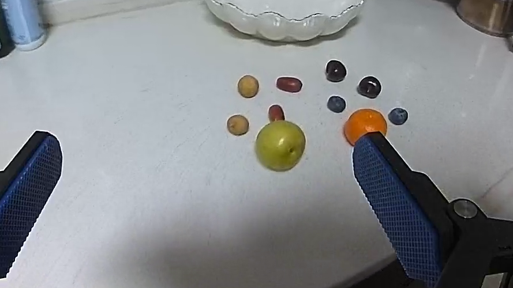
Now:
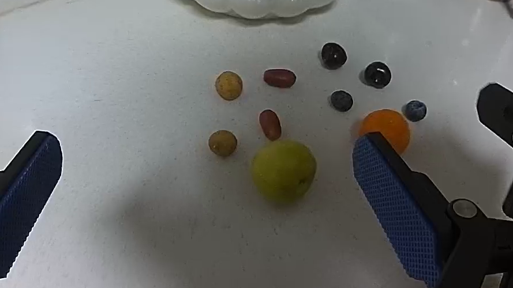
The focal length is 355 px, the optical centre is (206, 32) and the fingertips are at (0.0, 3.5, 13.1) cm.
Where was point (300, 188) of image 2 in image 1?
[291, 156]
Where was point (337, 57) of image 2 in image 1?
[338, 71]
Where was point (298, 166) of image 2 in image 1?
[290, 139]
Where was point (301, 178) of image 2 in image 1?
[291, 147]
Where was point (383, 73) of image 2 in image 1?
[374, 85]
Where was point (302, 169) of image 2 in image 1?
[292, 141]
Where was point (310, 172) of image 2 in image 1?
[299, 145]
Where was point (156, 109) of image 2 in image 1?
[189, 100]
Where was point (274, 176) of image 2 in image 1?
[271, 145]
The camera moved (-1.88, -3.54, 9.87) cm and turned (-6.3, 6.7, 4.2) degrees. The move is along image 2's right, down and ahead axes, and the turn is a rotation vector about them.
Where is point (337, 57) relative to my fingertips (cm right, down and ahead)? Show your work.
Match in image 1: (338, 71)
Lens distortion: small
Without the rotation = (338, 71) rotated by (6.3, -6.7, -4.2) degrees = (293, 23)
Disparity in x = 293 − 337 = -44 px
Pixels from centre = 293 − 206 = 87 px
Depth = (focal length × move right − pixels from centre × move ahead) / disparity = (355 × (-1.88) − 87 × 9.87) / (-44) = (-667.4 − 858.69) / (-44) = -1526.09 / (-44) = 34.7 cm
Right of the camera ≈ 13.5 cm
Down from the camera ≈ 2.6 cm
From the fingertips = (right, down, depth) − fingertips = (13.5, 2.6, 34.7) − (0.0, 3.5, 13.1) = (13.5, -0.9, 21.6) cm
Would closing now pinch that exact spot? no
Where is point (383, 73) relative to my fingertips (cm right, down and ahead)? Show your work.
Match in image 1: (374, 85)
Lens distortion: large, but it mostly cancels out here
Without the rotation = (374, 85) rotated by (6.3, -6.7, -4.2) degrees = (326, 34)
Disparity in x = 326 − 383 = -57 px
Pixels from centre = 326 − 206 = 120 px
Depth = (focal length × move right − pixels from centre × move ahead) / disparity = (355 × (-1.88) − 120 × 9.87) / (-57) = (-667.4 − 1184.4) / (-57) = -1851.8 / (-57) = 32.5 cm
Right of the camera ≈ 17.8 cm
Down from the camera ≈ 4.1 cm
From the fingertips = (right, down, depth) − fingertips = (17.8, 4.1, 32.5) − (0.0, 3.5, 13.1) = (17.8, 0.6, 19.4) cm
Would closing now pinch that exact spot? no
